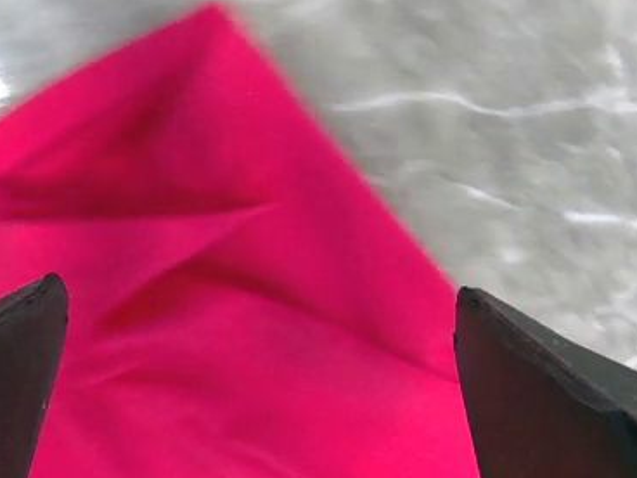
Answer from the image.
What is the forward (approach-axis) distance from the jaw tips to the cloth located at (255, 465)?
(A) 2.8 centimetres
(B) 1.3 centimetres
B
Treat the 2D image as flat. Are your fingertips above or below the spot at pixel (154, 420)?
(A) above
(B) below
A
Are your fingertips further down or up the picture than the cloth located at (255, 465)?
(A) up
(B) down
A
